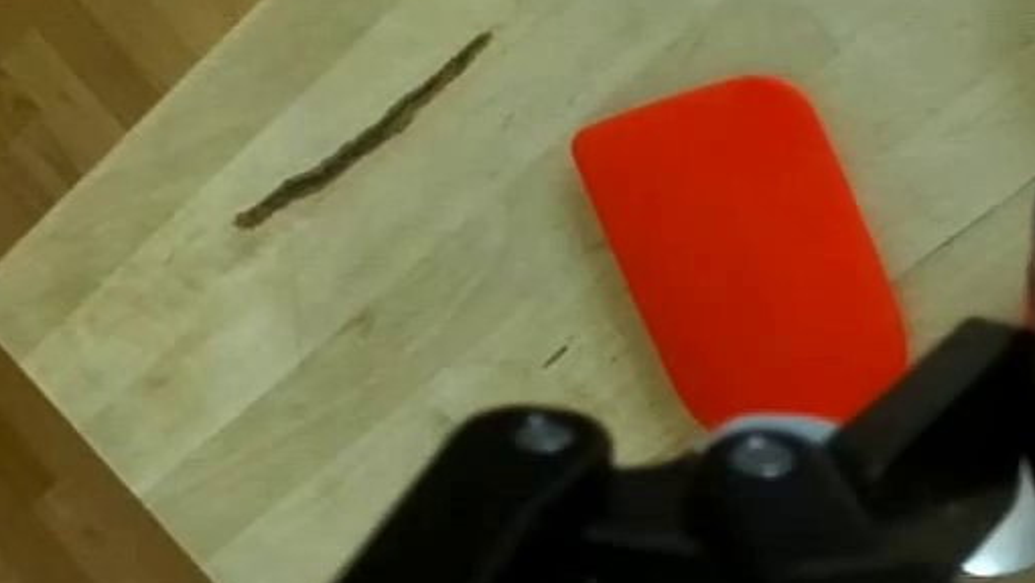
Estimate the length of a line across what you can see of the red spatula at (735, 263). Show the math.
Actual size ≈ 5.6 cm
Edge pixels: (635, 308), (862, 208)
Apparent size = √((862 - 635)² + (308 - 208)²) = 248 px
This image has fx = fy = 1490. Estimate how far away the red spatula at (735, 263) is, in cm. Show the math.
Depth = focal length · actual size / apparent size = 1490 · 5.6 / 248 = 33.6 cm
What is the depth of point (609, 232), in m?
0.332
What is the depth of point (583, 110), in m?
0.331
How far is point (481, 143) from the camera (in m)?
0.339
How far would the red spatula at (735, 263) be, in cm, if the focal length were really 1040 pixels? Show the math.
Depth = focal length · actual size / apparent size = 1040 · 5.6 / 248 = 23.5 cm
